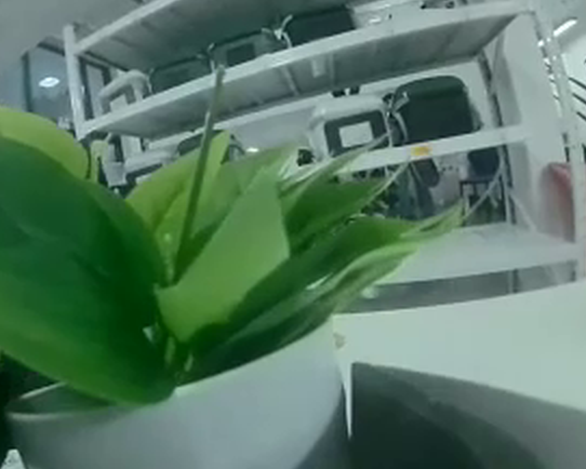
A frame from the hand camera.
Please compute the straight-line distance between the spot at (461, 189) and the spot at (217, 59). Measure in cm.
It comes to 326.3 cm.
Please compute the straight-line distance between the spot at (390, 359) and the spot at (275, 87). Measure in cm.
It comes to 128.2 cm.
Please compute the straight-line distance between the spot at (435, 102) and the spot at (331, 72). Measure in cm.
It comes to 45.5 cm.
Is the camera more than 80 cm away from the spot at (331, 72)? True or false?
true
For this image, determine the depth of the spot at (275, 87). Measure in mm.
Looks like 1377 mm.
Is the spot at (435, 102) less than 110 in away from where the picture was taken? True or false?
true
